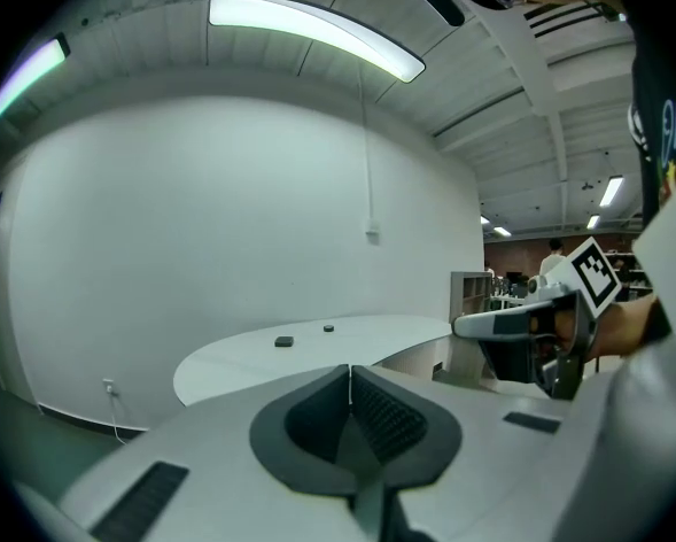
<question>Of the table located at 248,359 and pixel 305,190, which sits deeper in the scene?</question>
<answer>Pixel 305,190 is the more distant one.</answer>
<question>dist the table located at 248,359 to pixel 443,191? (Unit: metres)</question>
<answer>About 2.128 metres apart.</answer>
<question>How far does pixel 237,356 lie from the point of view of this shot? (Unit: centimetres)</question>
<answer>About 52.8 centimetres.</answer>
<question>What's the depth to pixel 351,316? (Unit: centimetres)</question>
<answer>It's roughly 109.9 centimetres from the lens.</answer>
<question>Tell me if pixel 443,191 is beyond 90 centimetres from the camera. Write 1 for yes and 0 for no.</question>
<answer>1</answer>
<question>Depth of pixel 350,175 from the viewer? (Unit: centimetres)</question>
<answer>Estimated at 112.4 centimetres.</answer>
